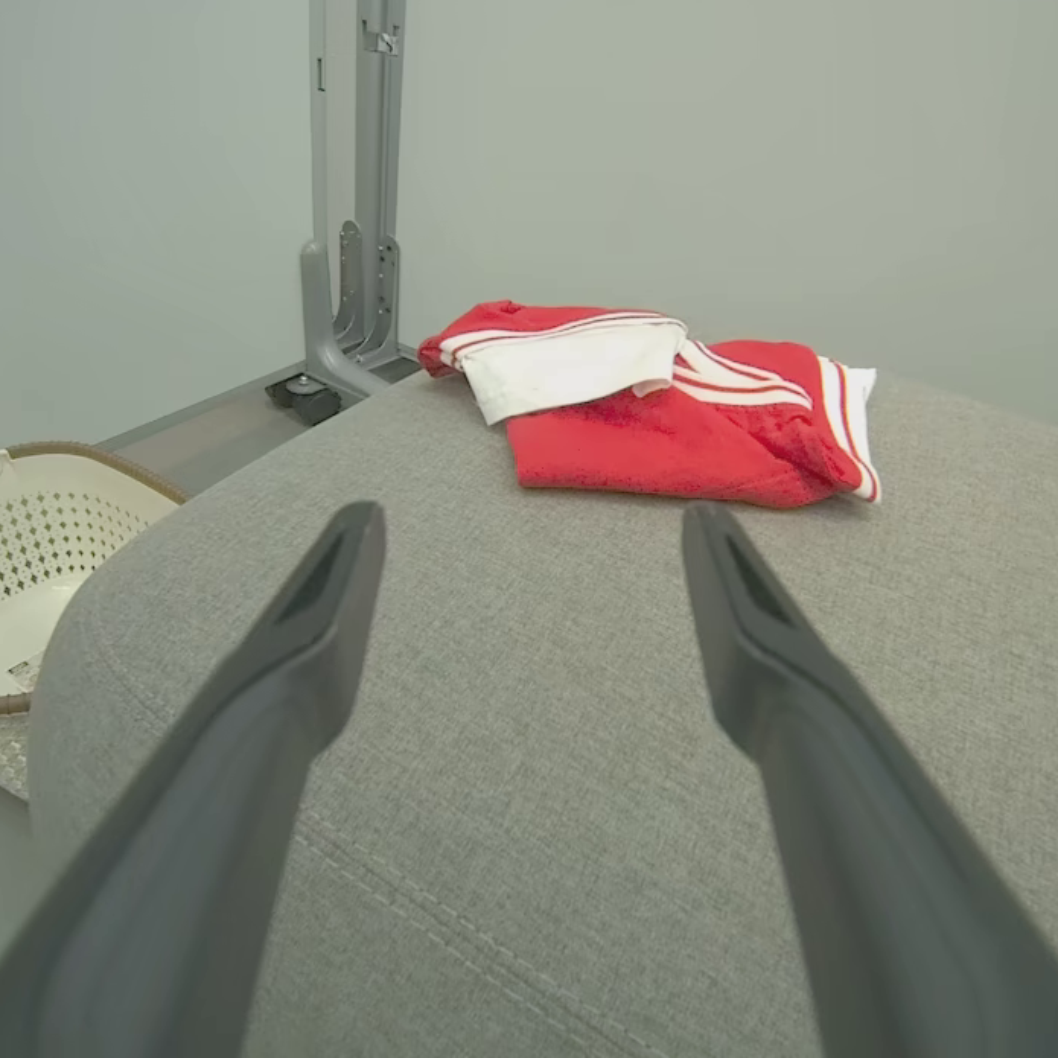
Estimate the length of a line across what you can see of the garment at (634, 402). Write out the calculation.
Real size ≈ 20.4 cm
Edge pixels: (474, 389), (865, 421)
Size in the image = √((865 - 474)² + (421 - 389)²) = 392 px
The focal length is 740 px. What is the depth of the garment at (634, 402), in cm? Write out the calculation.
Distance from the camera = focal length · real size / size in the image = 740 · 20.4 / 392 = 38.5 cm
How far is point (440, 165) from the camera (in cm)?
100.3
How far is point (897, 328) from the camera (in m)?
0.80
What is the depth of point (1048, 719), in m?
0.26
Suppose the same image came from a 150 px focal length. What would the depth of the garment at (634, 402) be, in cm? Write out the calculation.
Distance from the camera = focal length · real size / size in the image = 150 · 20.4 / 392 = 7.8 cm
